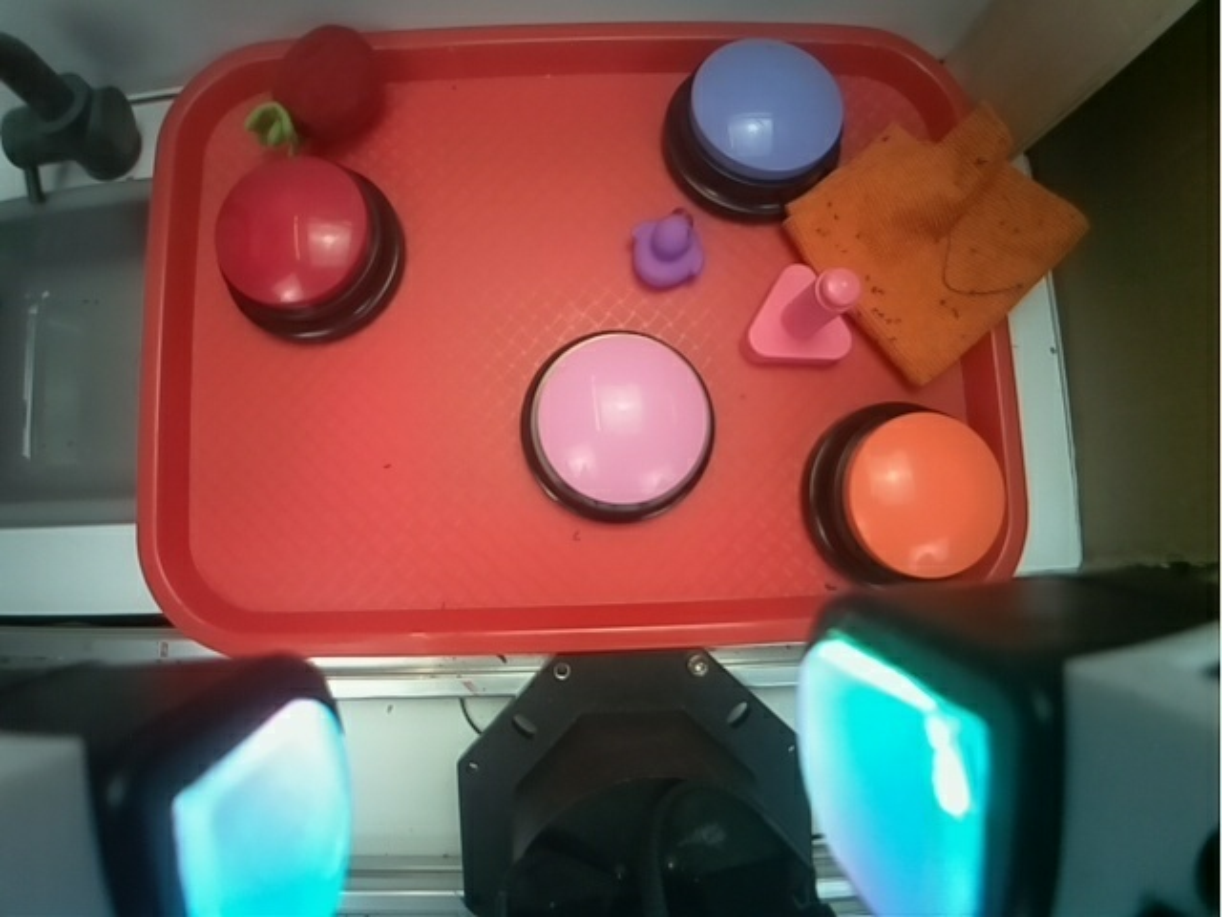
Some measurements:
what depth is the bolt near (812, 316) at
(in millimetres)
262 mm.

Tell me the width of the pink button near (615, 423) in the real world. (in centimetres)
8.0 cm.

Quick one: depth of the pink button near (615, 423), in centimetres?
26.4 cm.

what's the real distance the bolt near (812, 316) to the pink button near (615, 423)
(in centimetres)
9.4 cm.

